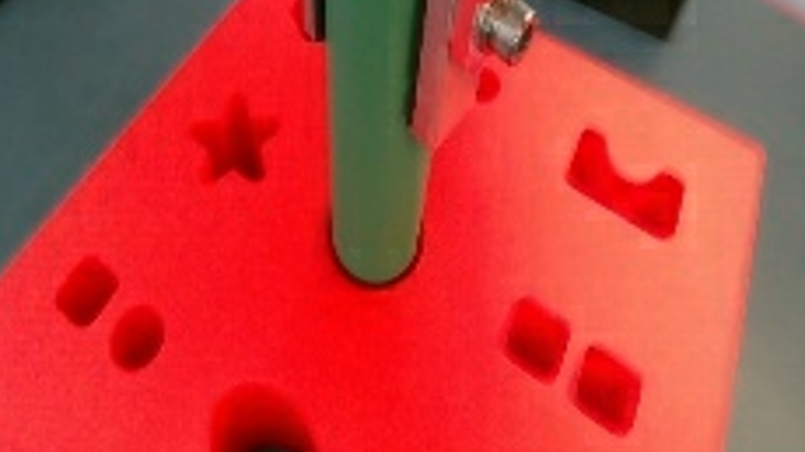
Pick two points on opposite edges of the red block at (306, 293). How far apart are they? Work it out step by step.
True size ≈ 25.0 cm
Edge pixels: (24, 251), (737, 359)
Size in pixels = √((737 − 24)² + (359 − 251)²) = 721 px
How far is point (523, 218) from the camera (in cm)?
20.7
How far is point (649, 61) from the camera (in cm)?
31.8
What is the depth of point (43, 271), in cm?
19.5
